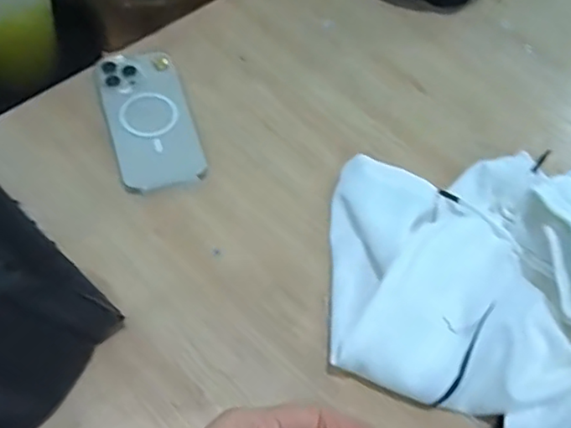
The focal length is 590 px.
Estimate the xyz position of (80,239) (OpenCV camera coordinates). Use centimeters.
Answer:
(-17.5, 2.1, 50.7)

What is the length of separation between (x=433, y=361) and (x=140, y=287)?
23.8cm

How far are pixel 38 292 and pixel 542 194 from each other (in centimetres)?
38.4

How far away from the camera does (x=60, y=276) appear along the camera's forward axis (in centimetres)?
45.3

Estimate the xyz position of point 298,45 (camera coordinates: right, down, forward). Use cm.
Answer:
(1.5, -18.5, 65.4)

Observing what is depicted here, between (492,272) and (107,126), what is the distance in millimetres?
362

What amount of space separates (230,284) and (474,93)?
0.35 m

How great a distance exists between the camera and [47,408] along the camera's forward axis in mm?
425

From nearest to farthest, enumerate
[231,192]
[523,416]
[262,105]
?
[523,416]
[231,192]
[262,105]

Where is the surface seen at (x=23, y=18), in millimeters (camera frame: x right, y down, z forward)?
(-250, -188, 570)

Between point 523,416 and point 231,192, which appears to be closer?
point 523,416

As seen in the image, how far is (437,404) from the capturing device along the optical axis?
17.35 inches

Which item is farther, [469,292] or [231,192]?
[231,192]

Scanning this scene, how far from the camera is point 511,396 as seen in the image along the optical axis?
1.396ft

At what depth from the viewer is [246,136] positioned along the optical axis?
582 mm

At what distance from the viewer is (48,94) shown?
570 mm

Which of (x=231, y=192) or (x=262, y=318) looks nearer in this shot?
(x=262, y=318)

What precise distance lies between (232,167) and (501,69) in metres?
0.33

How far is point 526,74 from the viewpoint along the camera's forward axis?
2.172ft

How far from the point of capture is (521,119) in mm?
635

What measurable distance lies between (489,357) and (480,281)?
0.06 metres

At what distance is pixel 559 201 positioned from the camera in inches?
17.31

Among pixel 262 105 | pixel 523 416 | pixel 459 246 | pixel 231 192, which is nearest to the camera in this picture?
pixel 523 416
